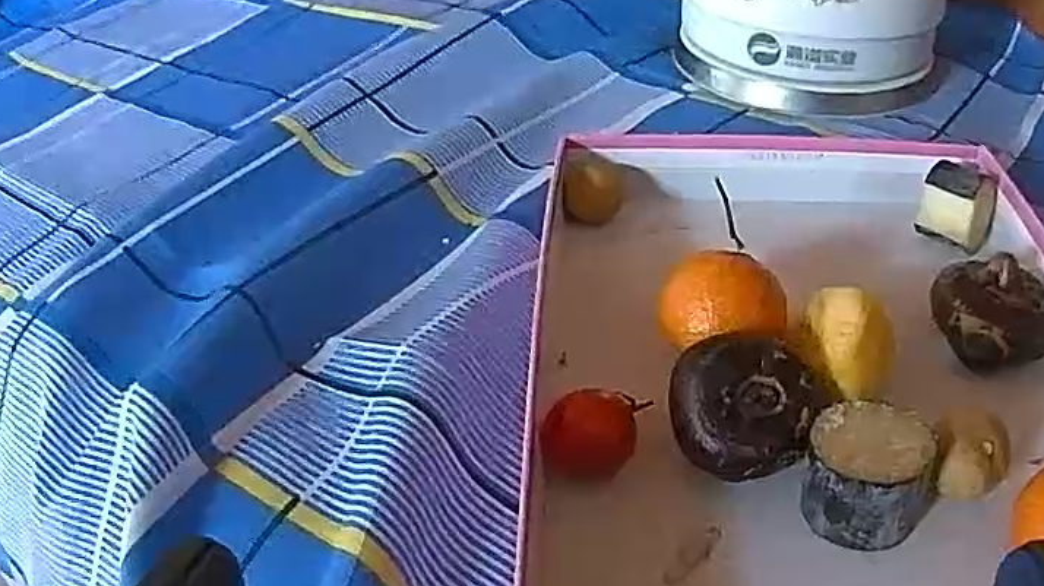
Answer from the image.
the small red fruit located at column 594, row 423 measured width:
1.1 inches
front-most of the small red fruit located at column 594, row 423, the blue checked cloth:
the small red fruit
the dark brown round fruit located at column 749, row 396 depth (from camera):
9.9 inches
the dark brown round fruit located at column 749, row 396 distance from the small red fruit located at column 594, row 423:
1.7 inches
